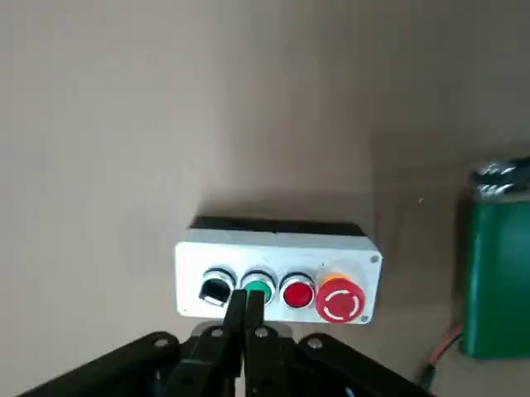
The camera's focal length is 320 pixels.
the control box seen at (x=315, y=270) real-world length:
7 inches
